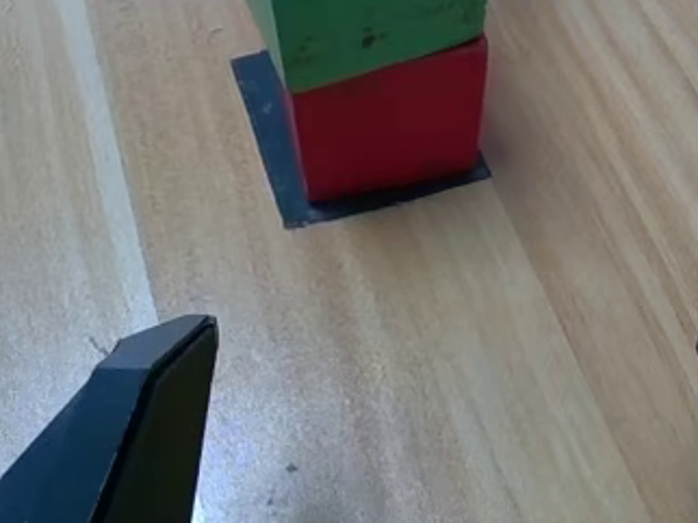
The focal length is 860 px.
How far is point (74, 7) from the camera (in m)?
0.230
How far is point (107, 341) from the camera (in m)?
0.183
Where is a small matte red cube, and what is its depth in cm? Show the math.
Pixel: (393, 118)
Edge pixels: (298, 150), (483, 101)
Span in pixels = sqrt((483 - 298)^2 + (150 - 101)^2) = 191 px
Physical span ≈ 4.1 cm
Distance = focal length * physical span / span in pixels = 860 * 4.1 / 191 = 18.5 cm
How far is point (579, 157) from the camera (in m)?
0.204
